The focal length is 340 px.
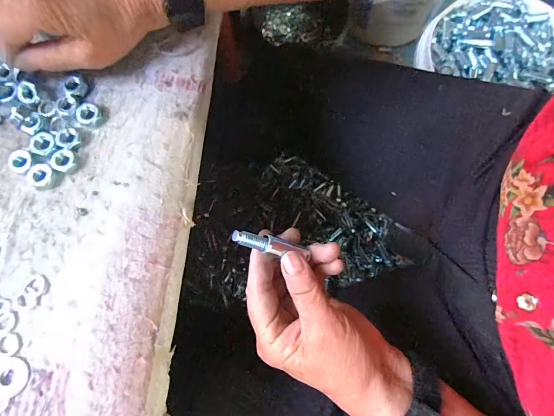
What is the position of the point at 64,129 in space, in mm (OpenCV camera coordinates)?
(-152, -56, 242)

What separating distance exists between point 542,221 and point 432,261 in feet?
0.411

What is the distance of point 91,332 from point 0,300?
2.62 inches

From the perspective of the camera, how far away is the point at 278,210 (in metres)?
0.645

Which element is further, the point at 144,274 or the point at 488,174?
the point at 488,174

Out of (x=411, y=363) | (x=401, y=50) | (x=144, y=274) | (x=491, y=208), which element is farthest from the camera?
(x=401, y=50)

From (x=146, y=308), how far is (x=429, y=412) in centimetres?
18.7

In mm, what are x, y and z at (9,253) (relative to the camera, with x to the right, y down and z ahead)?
(-177, 30, 223)

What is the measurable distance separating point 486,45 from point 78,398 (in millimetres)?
703

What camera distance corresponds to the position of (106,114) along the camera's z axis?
250 mm

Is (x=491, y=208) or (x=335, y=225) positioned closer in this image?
(x=491, y=208)

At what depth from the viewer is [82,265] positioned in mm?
218

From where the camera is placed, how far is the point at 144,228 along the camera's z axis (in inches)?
8.81

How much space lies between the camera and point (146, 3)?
0.220 meters

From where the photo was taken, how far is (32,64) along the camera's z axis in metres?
0.232

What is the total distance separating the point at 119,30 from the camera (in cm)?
22.2

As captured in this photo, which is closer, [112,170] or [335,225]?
[112,170]

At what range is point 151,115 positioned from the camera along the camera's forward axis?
244mm

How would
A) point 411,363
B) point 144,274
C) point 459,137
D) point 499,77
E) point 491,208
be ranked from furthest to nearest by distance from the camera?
point 499,77, point 459,137, point 491,208, point 411,363, point 144,274

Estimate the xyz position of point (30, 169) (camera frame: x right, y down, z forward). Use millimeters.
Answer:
(-170, -27, 231)

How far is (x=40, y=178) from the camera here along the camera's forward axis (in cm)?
23.1

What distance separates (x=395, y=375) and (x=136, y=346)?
0.171 metres

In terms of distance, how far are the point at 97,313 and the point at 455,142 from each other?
14.92 inches
